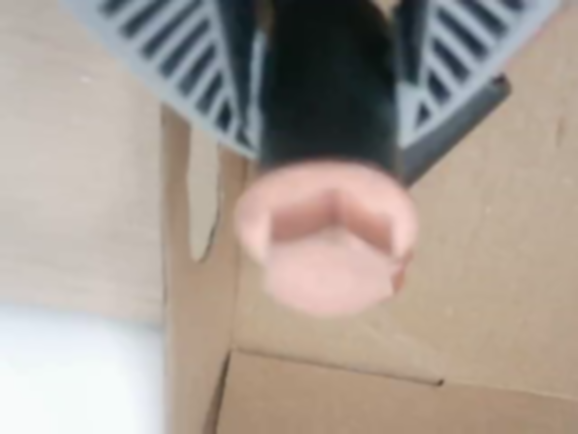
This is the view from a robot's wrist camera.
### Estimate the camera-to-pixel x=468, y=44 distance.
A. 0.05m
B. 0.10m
B

